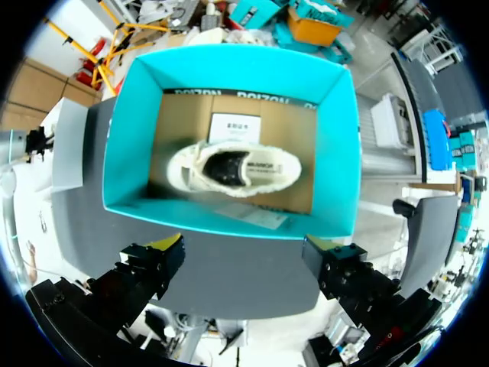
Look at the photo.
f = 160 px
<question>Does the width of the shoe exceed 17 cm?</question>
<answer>no</answer>
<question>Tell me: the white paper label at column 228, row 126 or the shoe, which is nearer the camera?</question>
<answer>the shoe</answer>
